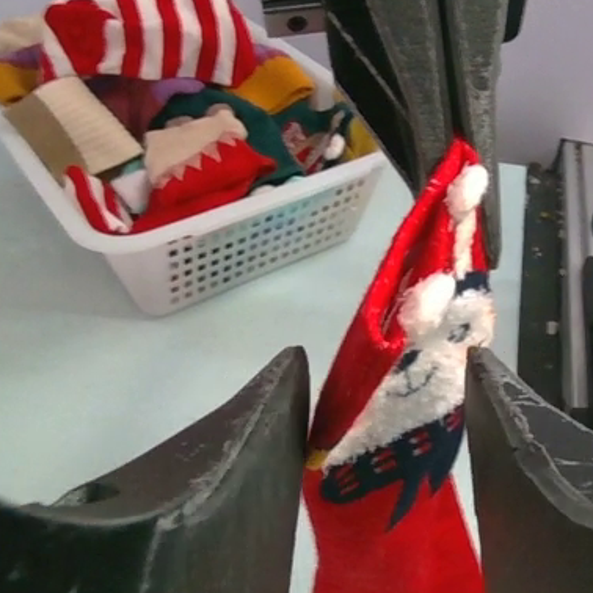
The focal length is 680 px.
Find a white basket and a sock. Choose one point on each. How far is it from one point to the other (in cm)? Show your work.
White basket: pixel (181, 262), depth ~ 45.7 cm
Sock: pixel (134, 33), depth ~ 51.1 cm
Difference in the image plane ~ 18.4 cm
Depth difference = 51.1 - 45.7 = 5.4 cm
Straight-line distance = sqrt(difference in the image plane**2 + depth difference**2) = sqrt(18.4**2 + 5.4**2) = 19.2 cm
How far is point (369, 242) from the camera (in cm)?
59.2
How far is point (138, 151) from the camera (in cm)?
52.7
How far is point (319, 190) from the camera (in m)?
0.47
